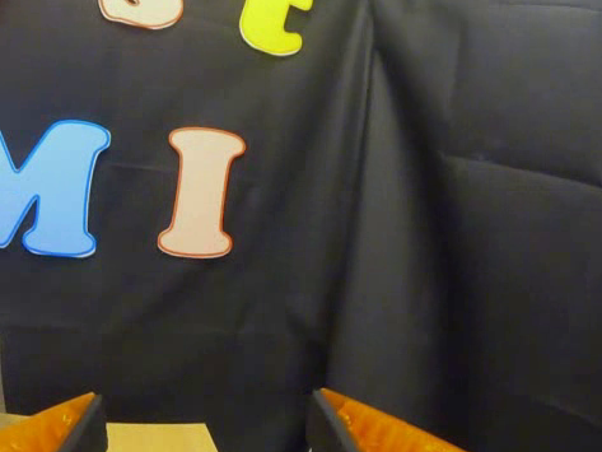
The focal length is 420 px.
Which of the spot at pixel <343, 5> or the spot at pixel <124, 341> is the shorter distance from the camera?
The spot at pixel <124, 341>.
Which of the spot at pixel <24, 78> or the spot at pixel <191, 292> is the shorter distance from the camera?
The spot at pixel <24, 78>.
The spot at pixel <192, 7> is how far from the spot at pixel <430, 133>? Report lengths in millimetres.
569mm.
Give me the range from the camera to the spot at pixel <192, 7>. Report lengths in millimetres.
721mm.
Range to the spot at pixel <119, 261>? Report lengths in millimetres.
700mm.
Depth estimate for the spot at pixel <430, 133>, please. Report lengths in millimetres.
801mm.
